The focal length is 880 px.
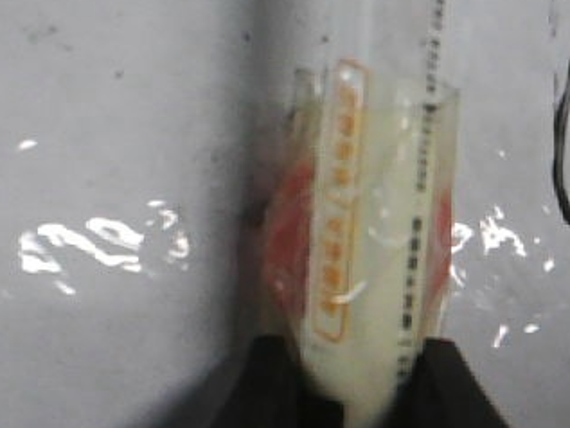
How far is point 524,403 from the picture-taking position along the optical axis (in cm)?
14.9

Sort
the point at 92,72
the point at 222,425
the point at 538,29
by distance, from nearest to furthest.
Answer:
the point at 222,425 → the point at 92,72 → the point at 538,29

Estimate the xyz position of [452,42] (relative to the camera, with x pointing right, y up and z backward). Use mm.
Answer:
(26, 27, -136)

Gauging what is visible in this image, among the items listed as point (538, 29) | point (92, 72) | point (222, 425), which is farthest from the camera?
point (538, 29)

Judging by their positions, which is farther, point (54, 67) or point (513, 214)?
point (513, 214)

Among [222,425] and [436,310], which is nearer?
[222,425]

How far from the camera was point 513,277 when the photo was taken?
0.145 metres

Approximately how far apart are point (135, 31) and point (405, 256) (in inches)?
1.77

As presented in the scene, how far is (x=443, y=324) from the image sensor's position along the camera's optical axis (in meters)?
0.138

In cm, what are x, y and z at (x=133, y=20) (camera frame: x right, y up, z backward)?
(-1.9, 2.5, -11.4)

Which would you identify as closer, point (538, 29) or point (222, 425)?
point (222, 425)

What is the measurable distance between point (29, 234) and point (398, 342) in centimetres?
4.6

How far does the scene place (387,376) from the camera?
105 mm

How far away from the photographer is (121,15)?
4.47 inches

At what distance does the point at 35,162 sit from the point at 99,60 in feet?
0.049

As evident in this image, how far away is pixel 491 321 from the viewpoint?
0.144 metres

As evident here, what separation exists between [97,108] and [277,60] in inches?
1.03

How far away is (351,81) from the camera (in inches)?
4.10

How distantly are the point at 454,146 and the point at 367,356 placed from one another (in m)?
0.047

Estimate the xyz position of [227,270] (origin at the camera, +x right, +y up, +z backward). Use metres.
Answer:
(-0.008, -0.008, -0.123)

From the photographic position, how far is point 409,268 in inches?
4.11

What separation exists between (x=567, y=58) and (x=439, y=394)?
0.251 ft

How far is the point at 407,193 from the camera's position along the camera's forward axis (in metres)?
0.104
